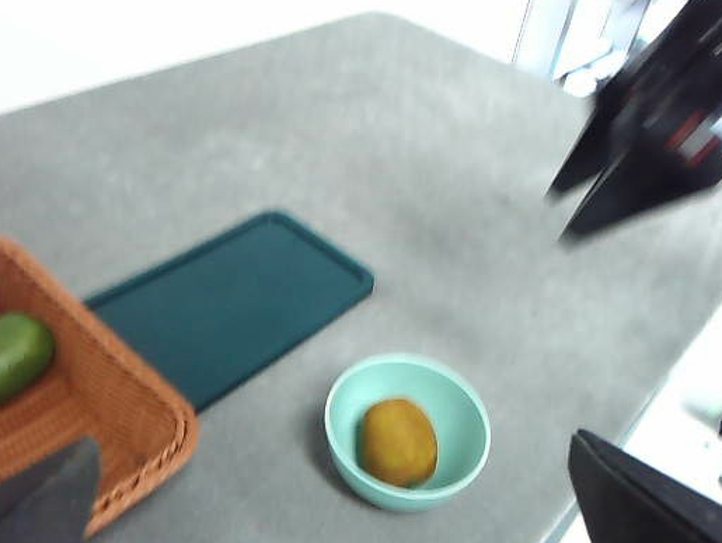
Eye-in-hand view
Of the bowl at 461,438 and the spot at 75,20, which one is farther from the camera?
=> The spot at 75,20
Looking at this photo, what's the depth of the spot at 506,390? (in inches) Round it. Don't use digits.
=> Twenty-two inches
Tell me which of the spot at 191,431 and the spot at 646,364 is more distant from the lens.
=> The spot at 646,364
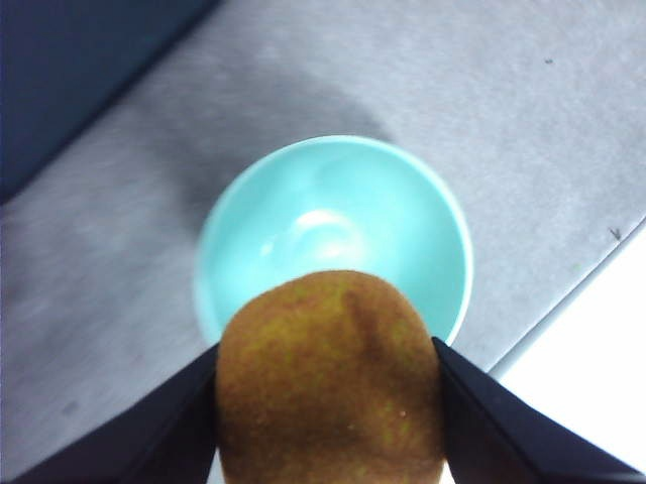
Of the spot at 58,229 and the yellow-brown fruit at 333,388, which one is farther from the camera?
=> The spot at 58,229
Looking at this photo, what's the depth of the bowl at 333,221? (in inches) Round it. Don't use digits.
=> Ten inches
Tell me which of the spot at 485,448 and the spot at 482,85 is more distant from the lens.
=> The spot at 482,85
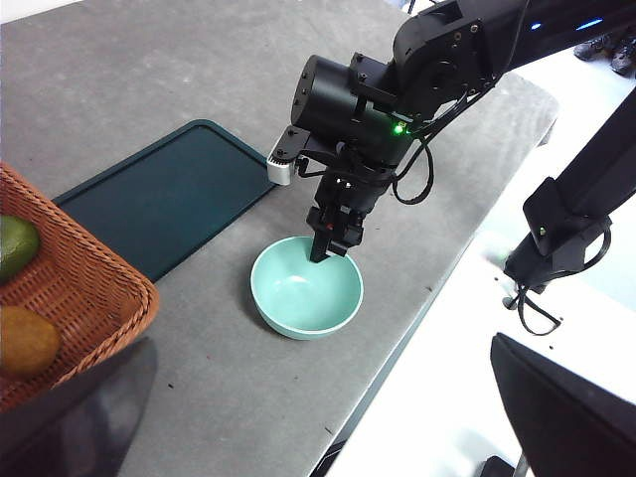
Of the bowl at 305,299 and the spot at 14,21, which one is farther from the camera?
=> The spot at 14,21
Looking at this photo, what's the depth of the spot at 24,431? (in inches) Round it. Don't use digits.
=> Three inches
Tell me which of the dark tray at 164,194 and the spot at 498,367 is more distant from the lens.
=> The dark tray at 164,194
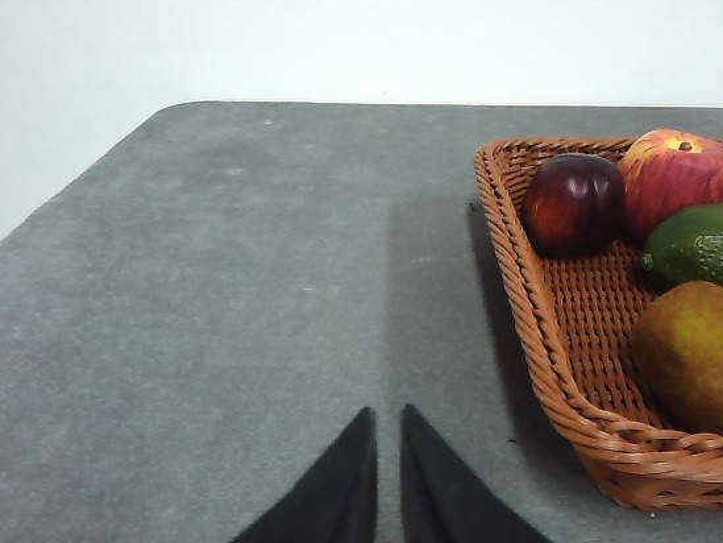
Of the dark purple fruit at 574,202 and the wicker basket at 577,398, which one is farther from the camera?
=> The dark purple fruit
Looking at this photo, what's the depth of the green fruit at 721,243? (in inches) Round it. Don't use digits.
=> Twelve inches
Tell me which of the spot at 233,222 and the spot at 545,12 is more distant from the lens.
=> The spot at 545,12
